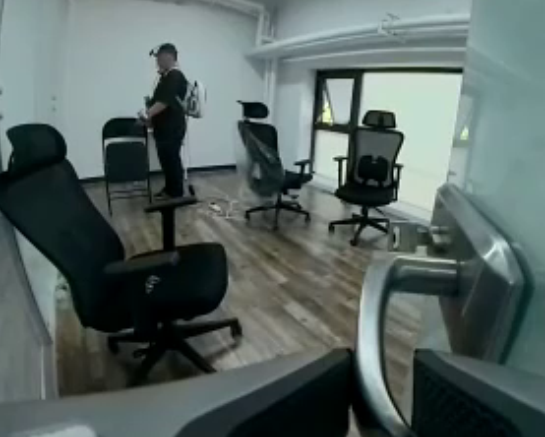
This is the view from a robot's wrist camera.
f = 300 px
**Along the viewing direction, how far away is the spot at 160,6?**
It's 142.5 inches away.

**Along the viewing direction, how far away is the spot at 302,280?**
It's 75.8 inches away.

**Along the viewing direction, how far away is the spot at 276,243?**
It's 96.2 inches away.

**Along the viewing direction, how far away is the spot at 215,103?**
It's 171.3 inches away.

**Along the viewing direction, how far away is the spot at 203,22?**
It's 153.4 inches away.

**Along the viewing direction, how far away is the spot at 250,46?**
It's 167.4 inches away.

